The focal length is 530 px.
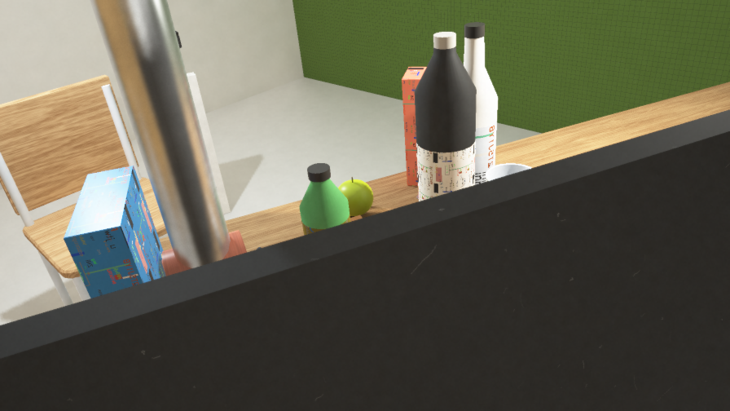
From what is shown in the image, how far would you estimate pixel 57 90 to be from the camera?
1.701 metres

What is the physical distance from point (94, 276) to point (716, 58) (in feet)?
8.653

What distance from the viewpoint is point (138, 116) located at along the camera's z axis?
439 mm

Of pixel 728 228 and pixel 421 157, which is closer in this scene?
pixel 728 228

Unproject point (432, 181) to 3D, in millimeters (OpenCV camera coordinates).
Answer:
(101, -36, 798)

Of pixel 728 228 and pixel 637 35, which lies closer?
pixel 728 228

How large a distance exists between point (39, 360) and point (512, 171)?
745 mm

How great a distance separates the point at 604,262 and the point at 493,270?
7.7 centimetres

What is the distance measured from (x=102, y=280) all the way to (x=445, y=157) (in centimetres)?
47.1

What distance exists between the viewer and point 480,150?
86.2 centimetres

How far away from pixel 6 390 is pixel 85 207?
18.45 inches

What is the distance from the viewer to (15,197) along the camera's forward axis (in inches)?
66.72

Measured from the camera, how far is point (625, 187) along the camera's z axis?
0.895 feet

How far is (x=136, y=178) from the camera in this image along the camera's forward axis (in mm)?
701

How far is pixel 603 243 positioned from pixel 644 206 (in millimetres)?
29

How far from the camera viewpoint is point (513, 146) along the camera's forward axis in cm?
111.4

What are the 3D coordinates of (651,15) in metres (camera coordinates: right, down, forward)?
(1.314, -0.869, 2.441)

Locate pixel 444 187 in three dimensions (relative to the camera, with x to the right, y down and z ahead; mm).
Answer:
(119, -26, 795)

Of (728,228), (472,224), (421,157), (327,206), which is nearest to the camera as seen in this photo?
(472,224)

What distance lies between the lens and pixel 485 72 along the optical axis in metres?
0.824

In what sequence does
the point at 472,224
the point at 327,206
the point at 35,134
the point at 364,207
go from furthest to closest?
the point at 35,134
the point at 364,207
the point at 327,206
the point at 472,224

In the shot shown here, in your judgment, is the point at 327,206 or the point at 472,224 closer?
the point at 472,224

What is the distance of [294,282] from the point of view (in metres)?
0.219
